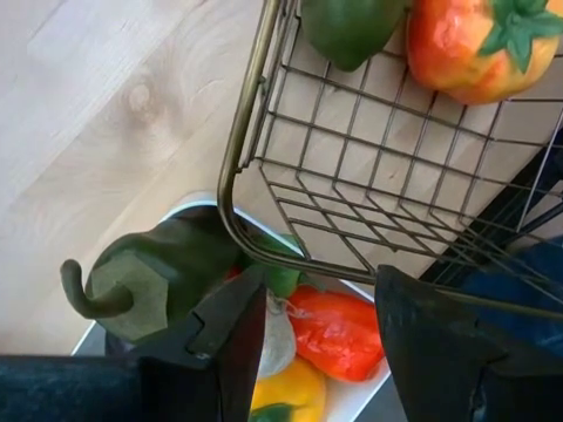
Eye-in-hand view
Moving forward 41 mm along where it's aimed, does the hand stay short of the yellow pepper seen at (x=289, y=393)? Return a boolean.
True
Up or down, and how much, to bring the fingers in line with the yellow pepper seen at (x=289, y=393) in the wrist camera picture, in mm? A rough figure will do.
Target offset 95 mm down.
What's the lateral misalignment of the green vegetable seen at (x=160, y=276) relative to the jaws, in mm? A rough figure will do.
44 mm to the left or so.
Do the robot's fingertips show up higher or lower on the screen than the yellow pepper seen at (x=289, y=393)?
The robot's fingertips are higher in the camera image.
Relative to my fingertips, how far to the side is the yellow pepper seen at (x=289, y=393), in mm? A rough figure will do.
3 mm to the left, approximately.
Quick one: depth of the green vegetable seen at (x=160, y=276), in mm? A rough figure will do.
Roughly 112 mm.
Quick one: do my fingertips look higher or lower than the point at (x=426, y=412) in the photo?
In the photo, the fingertips appear higher than the point at (x=426, y=412).
